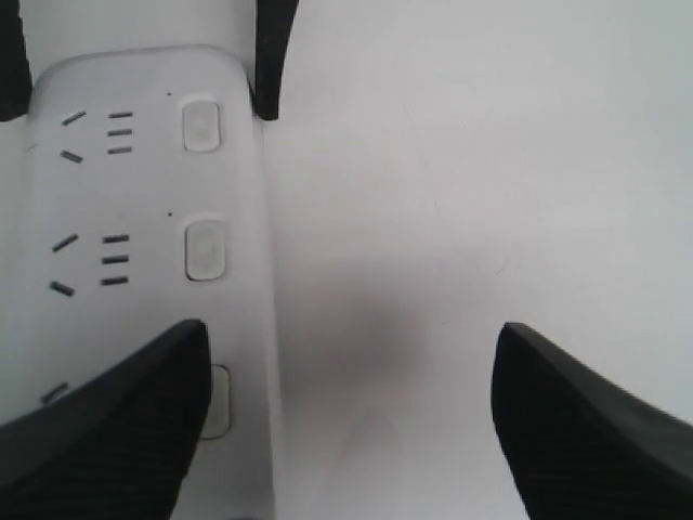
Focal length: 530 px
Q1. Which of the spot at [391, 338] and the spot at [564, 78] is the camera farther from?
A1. The spot at [564, 78]

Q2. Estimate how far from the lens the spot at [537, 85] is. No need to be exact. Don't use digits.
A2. One hundred ninety-nine millimetres

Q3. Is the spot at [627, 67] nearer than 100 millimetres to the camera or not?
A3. Nope

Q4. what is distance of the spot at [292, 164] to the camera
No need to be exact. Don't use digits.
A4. One hundred eighty-nine millimetres

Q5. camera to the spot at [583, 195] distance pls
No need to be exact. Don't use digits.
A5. One hundred eighty-five millimetres

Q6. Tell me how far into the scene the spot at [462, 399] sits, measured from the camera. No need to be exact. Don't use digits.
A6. One hundred sixty-four millimetres

